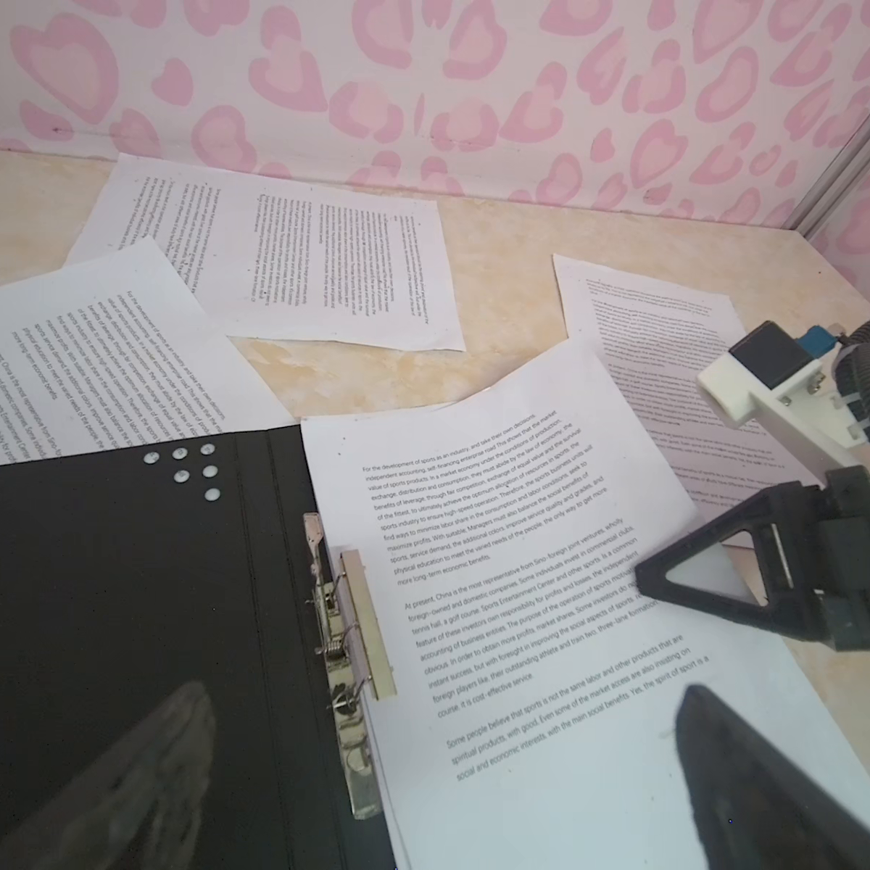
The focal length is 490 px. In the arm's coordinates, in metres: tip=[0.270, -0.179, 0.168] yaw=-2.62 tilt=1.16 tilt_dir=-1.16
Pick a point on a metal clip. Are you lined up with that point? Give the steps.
Metal clip: pixel (356, 626)
Where the gripper would land if it went straight down: (349, 799)
Offset right in the picture ≈ -0.004 m
Offset up in the picture ≈ 0.063 m
Picture right, in the arm's axes = (cos(yaw), sin(yaw)) = (cos(-2.62), sin(-2.62)) = (-0.867, -0.498)
Picture up, in the arm's axes = (-sin(yaw), cos(yaw)) = (0.498, -0.867)
Move = offset right · picture right + offset up · picture up = -0.004 · (-0.867, -0.498) + 0.063 · (0.498, -0.867) = (0.035, -0.053) m
New position = tip + move = (0.270, -0.179) + (0.035, -0.053) = (0.305, -0.232) m
Length of the move = √(0.035² + (-0.053)²) = 0.064 m
Lined up (within 0.02 m)? 0.064 ≥ 0.02, so no
